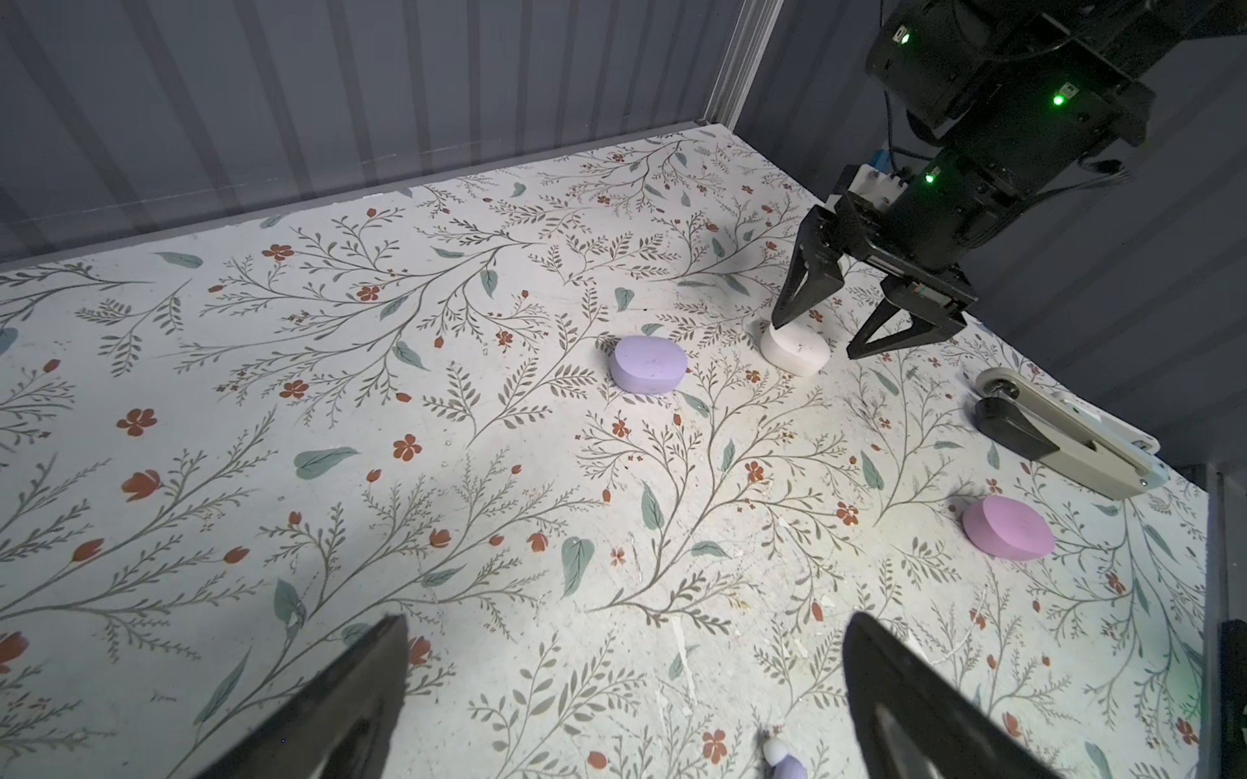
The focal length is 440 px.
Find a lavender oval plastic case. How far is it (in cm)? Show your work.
Location: (647, 361)
Edges: (610, 365), (686, 365)
Span in the image = 686 − 610 = 76 px
Actual span ≈ 6.0 cm
Distance = focal length × actual span ÷ span in the image = 440 × 6.0 ÷ 76 = 34.7 cm
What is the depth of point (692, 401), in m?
0.357
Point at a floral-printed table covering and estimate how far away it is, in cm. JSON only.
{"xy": [322, 428], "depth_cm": 27.4}
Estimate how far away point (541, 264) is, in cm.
40.4
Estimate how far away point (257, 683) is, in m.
0.203
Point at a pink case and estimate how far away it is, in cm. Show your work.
Location: (1007, 528)
Edges: (1001, 557), (1016, 500)
Span in the image = √((1016 − 1001)² + (557 − 500)²) = 59 px
Actual span ≈ 4.5 cm
Distance = focal length × actual span ÷ span in the image = 440 × 4.5 ÷ 59 = 33.6 cm
